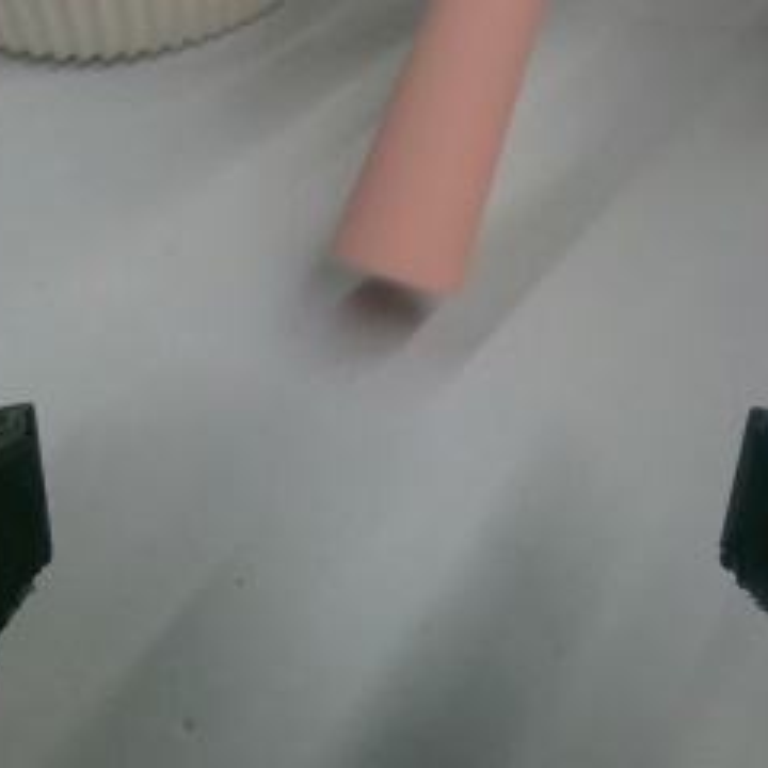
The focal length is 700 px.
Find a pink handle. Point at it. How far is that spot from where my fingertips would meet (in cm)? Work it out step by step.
Where the fingertips would meet: pixel (382, 430), depth ≈ 11.4 cm
Pink handle: pixel (420, 196), depth ≈ 13.6 cm
Forward = object depth − fingertip depth = 13.6 − 11.4 = 2.2 cm
Right of the fingertips ≈ 0.9 cm
Down from the fingertips ≈ -4.4 cm
Total distance = √(forward² + right² + down²) = √(2.2² + 0.9² + (-4.4)²) = 5.0 cm
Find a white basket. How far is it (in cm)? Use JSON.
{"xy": [33, 30], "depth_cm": 20.3}
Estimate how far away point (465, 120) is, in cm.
13.8
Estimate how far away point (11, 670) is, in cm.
11.8
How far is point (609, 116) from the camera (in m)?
0.227
